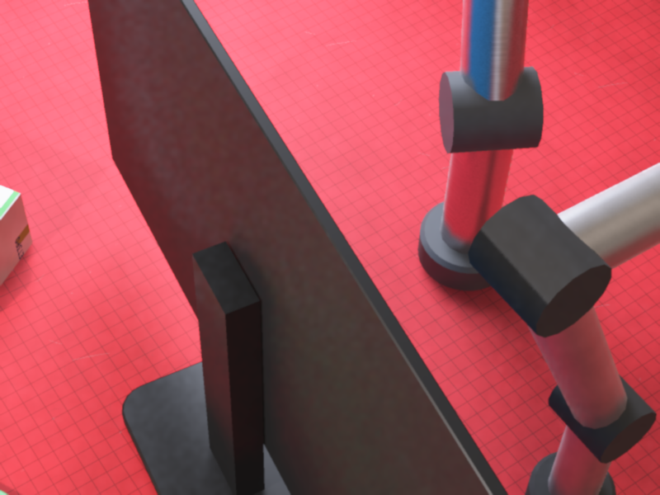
Can you tell how far the point at (450, 96) is from the camera? [centimeters] Reply in plain English.
Answer: I'd estimate 109 cm.
Check whether the point at (398, 345) lies at a greater depth than the point at (266, 419).
Answer: no
How far is the point at (565, 471) from where the picture was taken? [centimeters] Reply in plain English.
Answer: Close to 104 cm.
From the point at (243, 452), how far is the point at (266, 419)? [centimeters] Reply in plain English.
Answer: I get 4 cm.
I'm trying to figure out if the point at (243, 452) or the point at (395, 403) is closer to the camera. Which? Reply in plain English.
Answer: The point at (395, 403) sits closer.
How much distance separates the camera from the point at (502, 102)? [centimeters] Reply in plain English.
Answer: Depth: 108 cm.
